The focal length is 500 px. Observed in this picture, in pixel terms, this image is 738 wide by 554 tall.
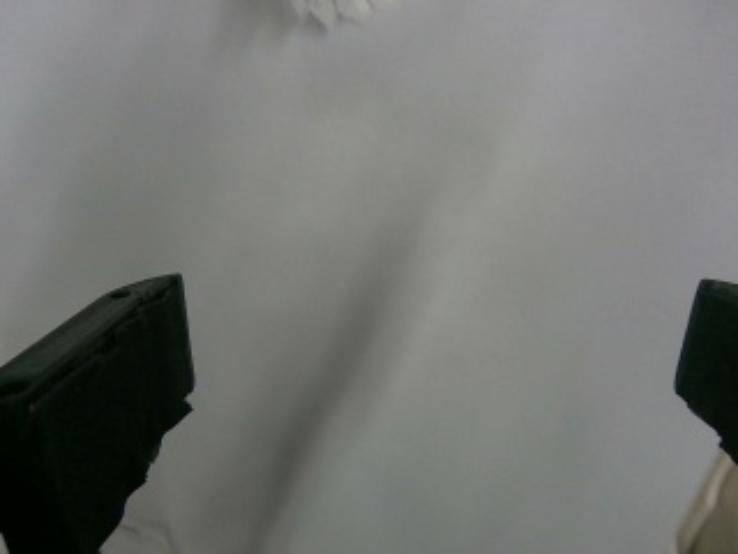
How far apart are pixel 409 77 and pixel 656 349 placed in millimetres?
140

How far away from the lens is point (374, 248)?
0.577 ft

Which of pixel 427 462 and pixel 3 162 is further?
pixel 427 462

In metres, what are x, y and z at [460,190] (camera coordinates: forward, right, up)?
(0.176, 0.032, 0.031)

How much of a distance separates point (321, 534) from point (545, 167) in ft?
0.522

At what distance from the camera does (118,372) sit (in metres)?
0.070

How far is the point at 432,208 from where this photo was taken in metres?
0.176

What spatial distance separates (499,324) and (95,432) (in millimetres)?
145

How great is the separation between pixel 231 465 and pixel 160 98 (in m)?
0.128

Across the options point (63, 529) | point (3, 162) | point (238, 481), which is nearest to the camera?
point (63, 529)

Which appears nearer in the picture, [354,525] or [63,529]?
[63,529]

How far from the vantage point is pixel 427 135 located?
17.2cm

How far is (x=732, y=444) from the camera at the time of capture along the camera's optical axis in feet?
0.253

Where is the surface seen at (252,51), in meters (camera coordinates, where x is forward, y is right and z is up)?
(0.164, -0.038, 0.073)

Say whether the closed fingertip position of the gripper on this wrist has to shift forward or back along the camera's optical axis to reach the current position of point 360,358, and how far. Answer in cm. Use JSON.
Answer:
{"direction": "forward", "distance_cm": 6.8}

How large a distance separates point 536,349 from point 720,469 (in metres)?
0.100

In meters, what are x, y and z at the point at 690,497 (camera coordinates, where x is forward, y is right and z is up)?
(0.202, 0.134, -0.092)

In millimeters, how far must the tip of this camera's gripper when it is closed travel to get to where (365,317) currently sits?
68

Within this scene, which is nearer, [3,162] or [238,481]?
[3,162]

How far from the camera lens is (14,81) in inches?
6.26

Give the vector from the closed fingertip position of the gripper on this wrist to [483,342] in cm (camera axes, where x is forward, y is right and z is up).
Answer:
(7.2, 2.9, -1.7)

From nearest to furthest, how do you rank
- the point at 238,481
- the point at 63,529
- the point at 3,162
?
the point at 63,529
the point at 3,162
the point at 238,481

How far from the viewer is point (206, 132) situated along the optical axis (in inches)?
6.54

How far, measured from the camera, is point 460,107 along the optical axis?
17.2cm

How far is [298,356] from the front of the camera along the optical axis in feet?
0.587

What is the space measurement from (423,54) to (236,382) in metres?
0.130

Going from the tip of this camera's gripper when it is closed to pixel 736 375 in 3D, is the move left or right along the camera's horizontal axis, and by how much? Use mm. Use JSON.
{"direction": "right", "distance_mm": 44}
